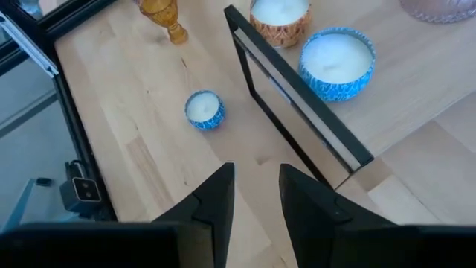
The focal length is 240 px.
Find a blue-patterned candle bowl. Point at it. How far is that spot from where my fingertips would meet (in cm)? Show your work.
Where the fingertips would meet: at (260, 174), depth ≈ 10.9 cm
Blue-patterned candle bowl: at (332, 91), depth ≈ 19.8 cm
Ahead = object depth - fingertip depth = 19.8 - 10.9 = 8.9 cm
Right of the fingertips ≈ 6.8 cm
Down from the fingertips ≈ -5.2 cm
Straight-line distance = √(ahead² + right² + down²) = √(8.9² + 6.8² + (-5.2)²) = 12.3 cm
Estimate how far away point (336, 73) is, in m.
0.202
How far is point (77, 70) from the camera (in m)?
0.528
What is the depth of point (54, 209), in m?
1.367
